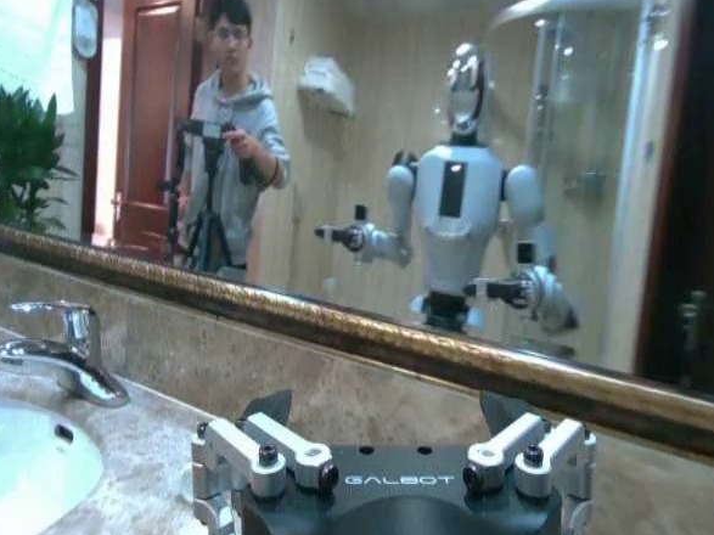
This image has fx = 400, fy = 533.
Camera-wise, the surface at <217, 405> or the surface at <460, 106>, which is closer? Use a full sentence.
Comparing the surface at <217, 405> with the surface at <460, 106>, the nearer to the camera is the surface at <217, 405>.

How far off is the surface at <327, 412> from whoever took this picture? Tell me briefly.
The surface at <327, 412> sits 22.7 inches from the camera.

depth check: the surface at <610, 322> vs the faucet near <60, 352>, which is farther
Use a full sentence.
From the camera's viewpoint, the farther of the surface at <610, 322> and the faucet near <60, 352> is the surface at <610, 322>.

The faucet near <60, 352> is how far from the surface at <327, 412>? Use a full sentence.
The distance of the surface at <327, 412> from the faucet near <60, 352> is about 17.4 inches.

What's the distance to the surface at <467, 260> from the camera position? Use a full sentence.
By my estimate, the surface at <467, 260> is 49.6 inches from the camera.

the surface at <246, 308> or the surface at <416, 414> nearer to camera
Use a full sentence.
Between the surface at <416, 414> and the surface at <246, 308>, the nearer to the camera turns out to be the surface at <416, 414>.

